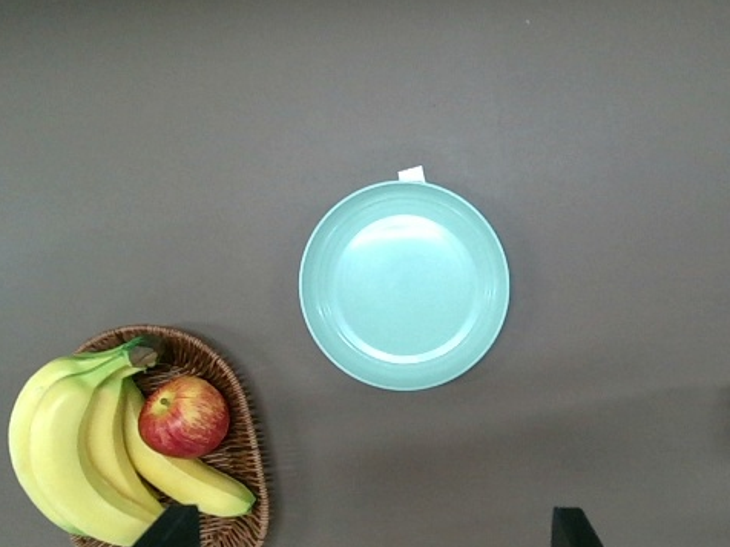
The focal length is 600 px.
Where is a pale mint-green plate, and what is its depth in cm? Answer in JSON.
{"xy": [402, 276], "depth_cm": 57.6}
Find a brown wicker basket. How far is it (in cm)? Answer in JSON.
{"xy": [232, 541], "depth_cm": 59.2}
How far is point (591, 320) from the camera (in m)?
0.576
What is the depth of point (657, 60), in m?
0.558
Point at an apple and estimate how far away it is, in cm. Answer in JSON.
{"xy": [184, 419], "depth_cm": 53.0}
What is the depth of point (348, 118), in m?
0.575
